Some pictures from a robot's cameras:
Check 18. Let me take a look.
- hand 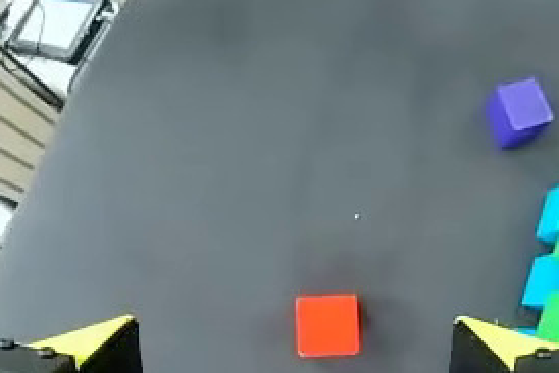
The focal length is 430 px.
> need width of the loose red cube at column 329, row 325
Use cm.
3.2
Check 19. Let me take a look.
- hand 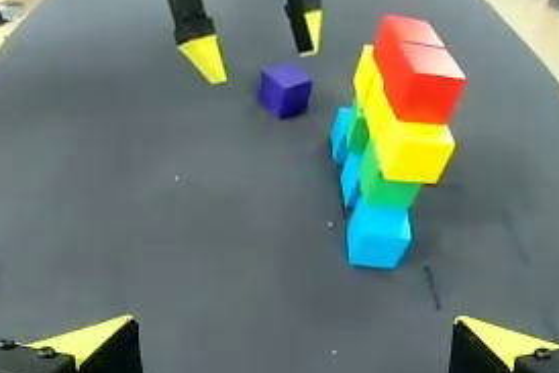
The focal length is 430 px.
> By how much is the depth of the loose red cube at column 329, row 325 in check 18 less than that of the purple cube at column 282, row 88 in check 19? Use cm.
12.2
